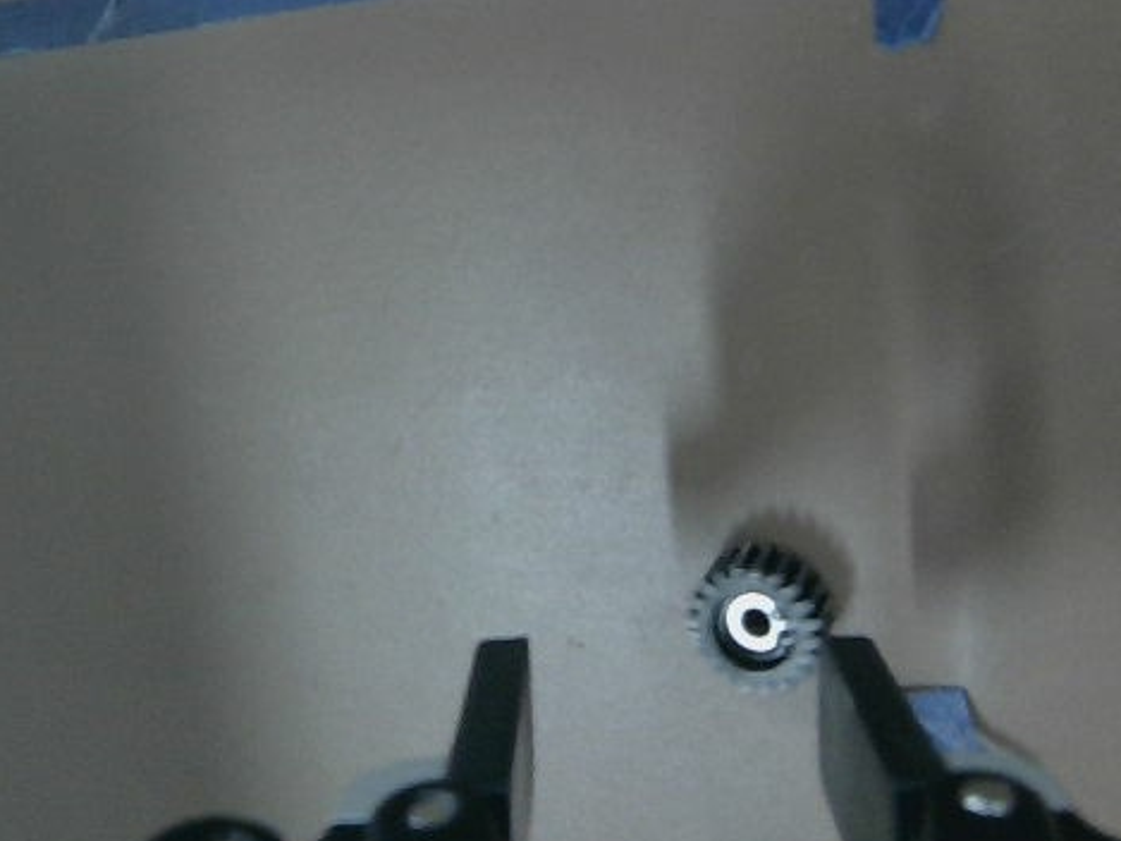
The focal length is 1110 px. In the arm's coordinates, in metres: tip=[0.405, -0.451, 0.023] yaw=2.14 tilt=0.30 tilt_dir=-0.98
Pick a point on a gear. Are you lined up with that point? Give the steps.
Gear: at (758, 619)
Where the gripper would land: (708, 631)
Error right in the image ≈ 0.007 m
Error up in the image ≈ 0.002 m
Image right, in the arm's axes = (cos(yaw), sin(yaw)) = (cos(2.14), sin(2.14)) = (-0.539, 0.842)
Image up, in the arm's axes = (-sin(yaw), cos(yaw)) = (-0.842, -0.539)
Move = error right × image right + error up × image up = 0.007 × (-0.539, 0.842) + 0.002 × (-0.842, -0.539) = (-0.005, 0.005) m
New position = tip + move = (0.405, -0.451) + (-0.005, 0.005) = (0.400, -0.446) m
Length of the move = √((-0.005)² + 0.005²) = 0.007 m
Lined up (within 0.02 m)? 0.007 < 0.02, so yes
